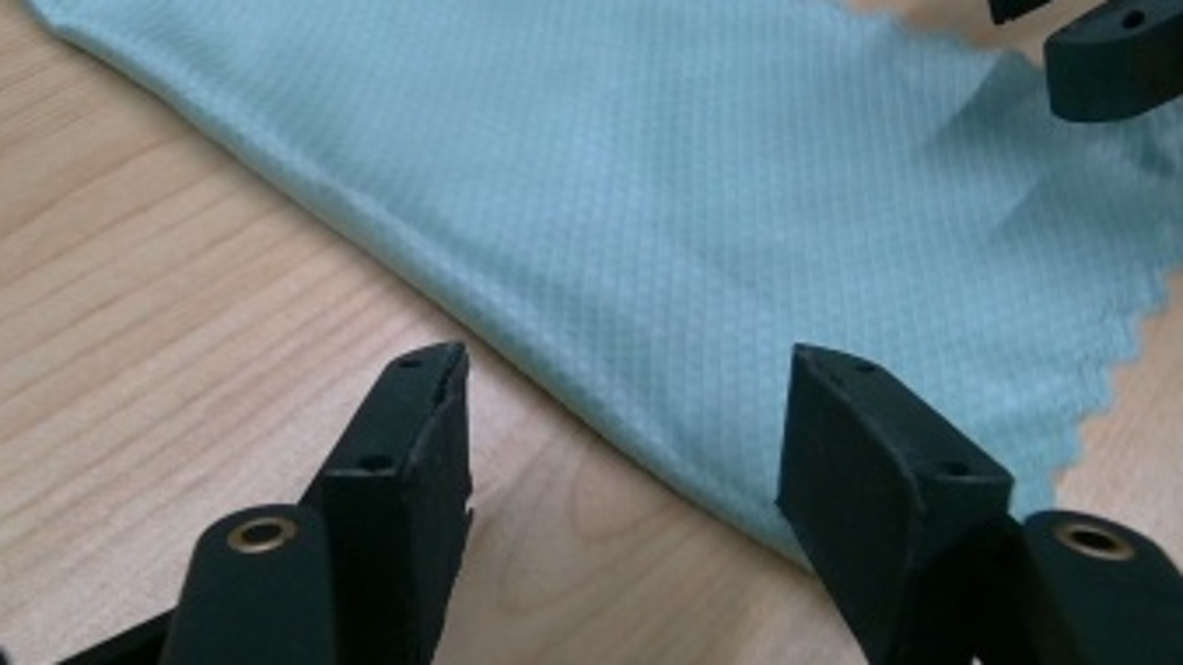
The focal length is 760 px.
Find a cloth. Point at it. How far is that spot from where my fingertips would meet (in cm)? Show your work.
Where the fingertips would meet: pixel (618, 411), depth ≈ 11.4 cm
Cloth: pixel (684, 173), depth ≈ 15.1 cm
Forward = object depth − fingertip depth = 15.1 − 11.4 = 3.7 cm
Right of the fingertips ≈ 1.6 cm
Down from the fingertips ≈ -4.5 cm
Total distance = √(forward² + right² + down²) = √(3.7² + 1.6² + (-4.5)²) = 6.0 cm
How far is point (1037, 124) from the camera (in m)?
0.158
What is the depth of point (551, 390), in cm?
12.6
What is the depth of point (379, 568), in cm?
7.1
